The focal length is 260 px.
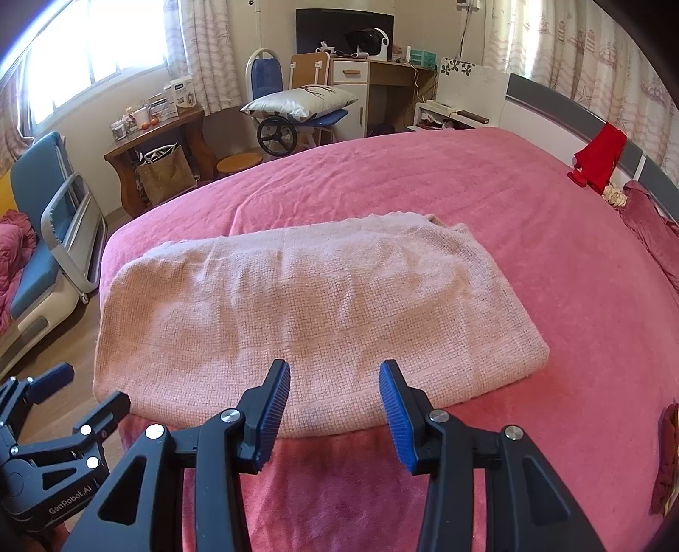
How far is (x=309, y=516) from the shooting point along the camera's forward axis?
0.168 meters

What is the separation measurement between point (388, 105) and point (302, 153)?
78.78 inches

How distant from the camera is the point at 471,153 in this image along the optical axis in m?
0.659

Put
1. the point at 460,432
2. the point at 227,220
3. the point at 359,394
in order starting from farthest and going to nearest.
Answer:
the point at 227,220, the point at 359,394, the point at 460,432

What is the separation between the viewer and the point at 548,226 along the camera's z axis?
41.5cm

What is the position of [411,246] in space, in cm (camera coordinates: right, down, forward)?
(9.5, -5.9, 30.7)

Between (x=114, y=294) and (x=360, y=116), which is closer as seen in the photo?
(x=114, y=294)

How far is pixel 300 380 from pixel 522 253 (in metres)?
0.398

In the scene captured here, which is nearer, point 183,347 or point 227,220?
point 183,347

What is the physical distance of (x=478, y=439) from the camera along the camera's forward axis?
0.066m

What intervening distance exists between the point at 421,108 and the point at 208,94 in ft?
4.513

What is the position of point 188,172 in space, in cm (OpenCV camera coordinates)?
(-77.9, -65.5, 111.8)

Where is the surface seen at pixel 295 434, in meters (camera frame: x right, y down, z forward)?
(-0.034, 0.123, 0.206)

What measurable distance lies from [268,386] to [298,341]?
0.513 feet

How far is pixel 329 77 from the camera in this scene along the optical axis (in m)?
1.149

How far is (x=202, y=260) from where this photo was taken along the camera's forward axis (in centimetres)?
30.3

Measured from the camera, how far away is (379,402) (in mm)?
209

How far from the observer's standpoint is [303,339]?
0.811 ft

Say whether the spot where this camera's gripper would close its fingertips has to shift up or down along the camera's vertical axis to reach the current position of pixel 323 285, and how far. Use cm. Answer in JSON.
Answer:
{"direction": "up", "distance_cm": 4.6}

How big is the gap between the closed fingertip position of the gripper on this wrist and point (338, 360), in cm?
11.1

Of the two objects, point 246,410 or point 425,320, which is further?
point 425,320

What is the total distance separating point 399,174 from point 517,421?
508mm

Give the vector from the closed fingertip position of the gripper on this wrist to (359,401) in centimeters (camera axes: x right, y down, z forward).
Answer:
(2.1, 5.6, 8.3)

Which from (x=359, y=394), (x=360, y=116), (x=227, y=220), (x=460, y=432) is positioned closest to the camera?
(x=460, y=432)

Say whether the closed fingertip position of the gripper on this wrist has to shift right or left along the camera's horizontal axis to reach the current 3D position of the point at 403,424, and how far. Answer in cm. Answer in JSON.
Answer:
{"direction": "right", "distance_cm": 2.2}

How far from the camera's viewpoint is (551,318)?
26.8 centimetres

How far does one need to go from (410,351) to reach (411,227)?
0.179m
